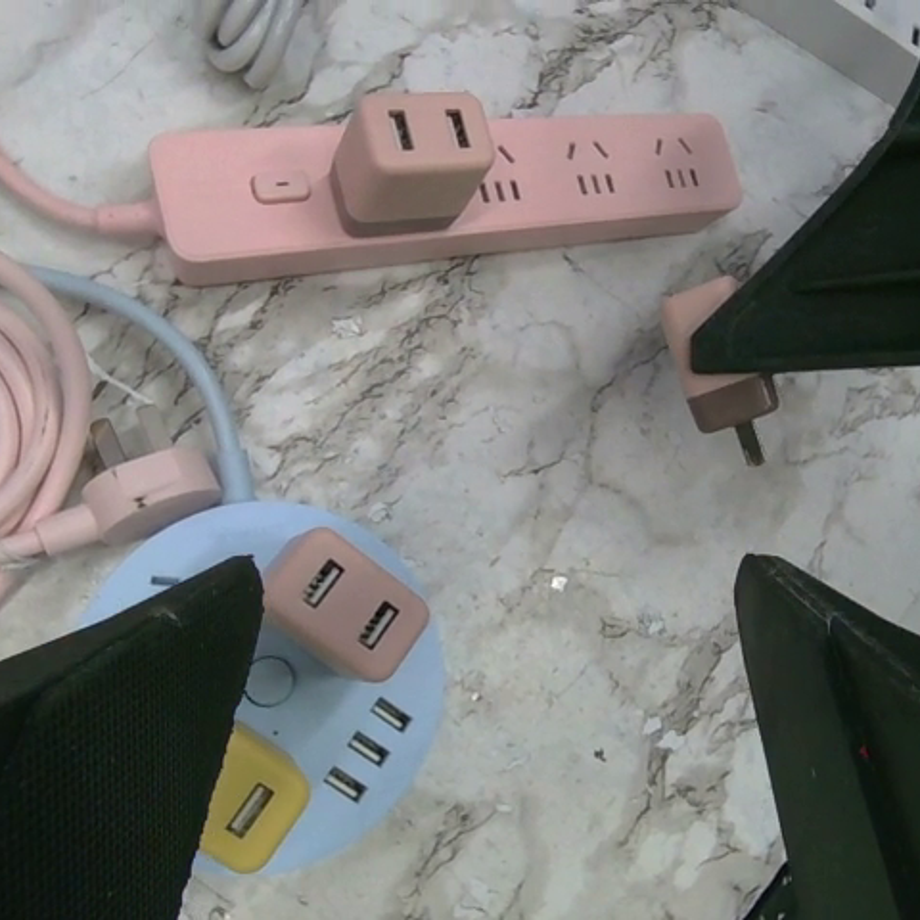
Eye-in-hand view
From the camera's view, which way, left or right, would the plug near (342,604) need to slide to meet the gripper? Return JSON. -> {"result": "right"}
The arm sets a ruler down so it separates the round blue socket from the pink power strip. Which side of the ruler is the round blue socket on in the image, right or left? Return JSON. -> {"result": "left"}
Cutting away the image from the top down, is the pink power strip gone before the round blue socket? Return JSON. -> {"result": "yes"}
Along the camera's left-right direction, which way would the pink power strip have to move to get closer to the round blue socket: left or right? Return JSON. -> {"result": "left"}
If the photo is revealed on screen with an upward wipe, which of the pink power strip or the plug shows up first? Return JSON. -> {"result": "the plug"}
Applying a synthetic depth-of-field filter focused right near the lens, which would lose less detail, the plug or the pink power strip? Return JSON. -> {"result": "the plug"}
